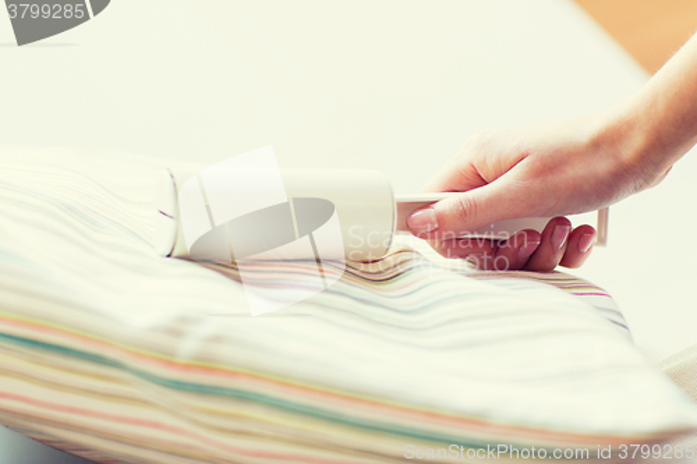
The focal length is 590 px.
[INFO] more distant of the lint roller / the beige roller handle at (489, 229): beige roller handle
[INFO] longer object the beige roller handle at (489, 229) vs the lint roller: lint roller
